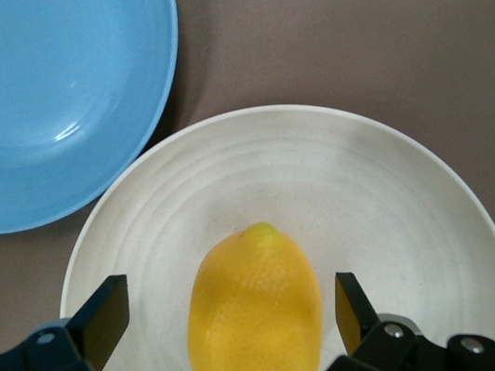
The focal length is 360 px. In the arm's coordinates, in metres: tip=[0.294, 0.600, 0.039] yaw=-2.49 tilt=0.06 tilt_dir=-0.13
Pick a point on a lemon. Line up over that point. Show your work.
Lemon: pixel (256, 297)
Spot straight below the gripper: (231, 280)
Gap right in the image ~ 0.012 m
Gap up in the image ~ 0.005 m, ignoring height (the point only appears below the landing spot because of the viewpoint)
Image right, in the arm's axes = (cos(yaw), sin(yaw)) = (cos(-2.49), sin(-2.49)) = (-0.795, -0.606)
Image up, in the arm's axes = (-sin(yaw), cos(yaw)) = (0.606, -0.795)
Move = gap right * image right + gap up * image up = 0.012 * (-0.795, -0.606) + 0.005 * (0.606, -0.795) = (-0.007, -0.011) m
New position = tip + move = (0.294, 0.600) + (-0.007, -0.011) = (0.287, 0.589) m
Distance to move = sqrt((-0.007)**2 + (-0.011)**2) = 0.013 m
Already lined up (within 0.02 m)? 0.013 < 0.02, so yes
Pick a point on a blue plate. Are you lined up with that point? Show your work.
Blue plate: pixel (68, 33)
Spot straight below the gripper: (231, 280)
Gap right in the image ~ -0.087 m
Gap up in the image ~ 0.120 m
Image right, in the arm's axes = (cos(yaw), sin(yaw)) = (cos(-2.49), sin(-2.49)) = (-0.795, -0.606)
Image up, in the arm's axes = (-sin(yaw), cos(yaw)) = (0.606, -0.795)
Move = gap right * image right + gap up * image up = -0.087 * (-0.795, -0.606) + 0.120 * (0.606, -0.795) = (0.142, -0.043) m
New position = tip + move = (0.294, 0.600) + (0.142, -0.043) = (0.436, 0.557) m
Distance to move = sqrt(0.142**2 + (-0.043)**2) = 0.148 m
Lined up (within 0.02 m)? 0.148 >= 0.02, so no
